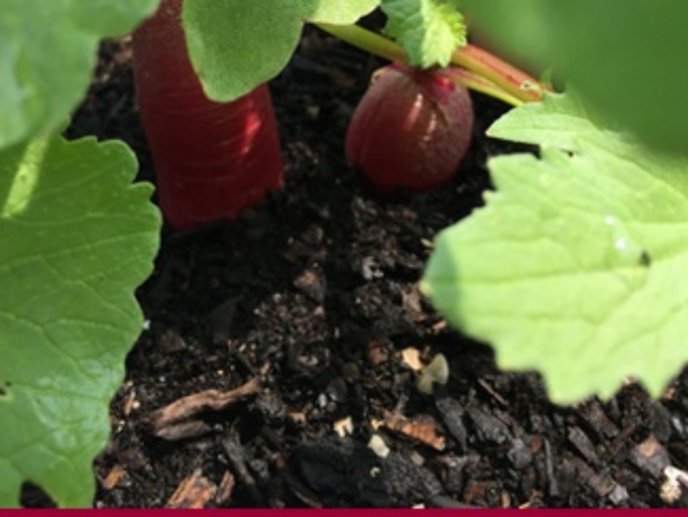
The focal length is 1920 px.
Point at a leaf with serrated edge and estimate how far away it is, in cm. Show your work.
Location: (62, 310)
Edge pixels: (45, 488), (79, 140)
Size in pixels = sqrt((79 - 45)**2 + (488 - 140)**2) = 350 px
True size ~ 5.5 cm
Depth = focal length * true size / size in pixels = 1920 * 5.5 / 350 = 30.2 cm
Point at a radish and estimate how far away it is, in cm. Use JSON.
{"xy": [197, 123], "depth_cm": 36.7}
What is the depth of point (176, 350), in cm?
36.5
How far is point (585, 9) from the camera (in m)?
0.221
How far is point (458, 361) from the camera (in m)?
0.362
